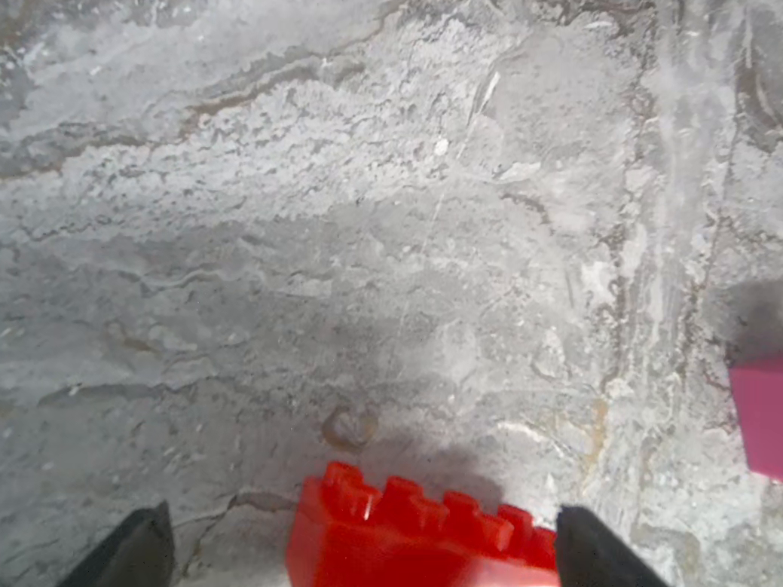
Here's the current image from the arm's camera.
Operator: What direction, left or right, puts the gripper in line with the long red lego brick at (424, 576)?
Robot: right
